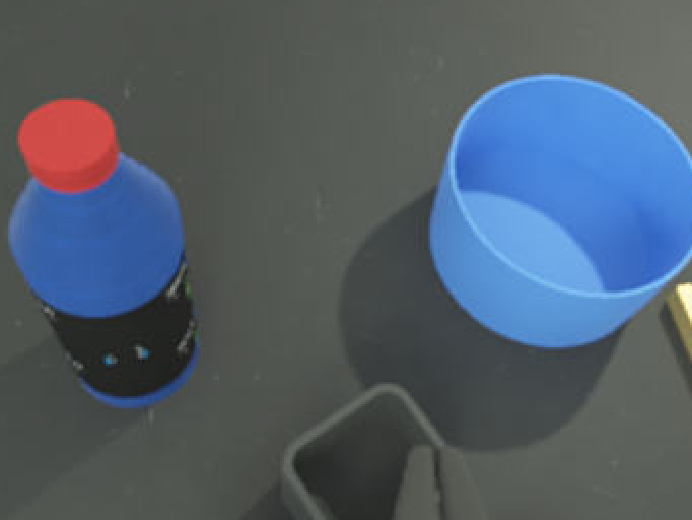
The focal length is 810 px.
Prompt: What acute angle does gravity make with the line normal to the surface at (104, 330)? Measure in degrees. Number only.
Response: 90

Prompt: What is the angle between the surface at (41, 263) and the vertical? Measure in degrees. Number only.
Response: 26

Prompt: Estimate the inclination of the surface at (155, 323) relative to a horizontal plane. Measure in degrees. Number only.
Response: 90

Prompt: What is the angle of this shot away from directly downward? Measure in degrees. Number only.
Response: 28

